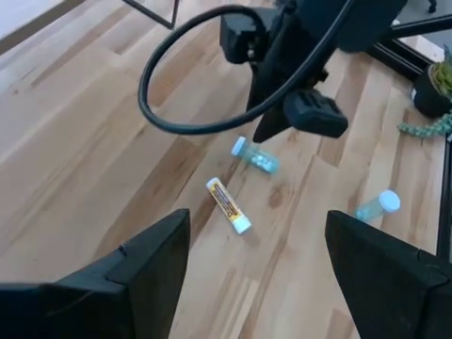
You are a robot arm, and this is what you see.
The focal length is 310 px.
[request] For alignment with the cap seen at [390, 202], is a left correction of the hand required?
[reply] No
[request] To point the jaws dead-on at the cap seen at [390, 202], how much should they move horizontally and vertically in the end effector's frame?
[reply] Right by 18.2 centimeters and down by 11.1 centimeters.
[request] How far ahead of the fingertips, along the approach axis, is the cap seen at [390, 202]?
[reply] Roughly 24.9 centimeters.
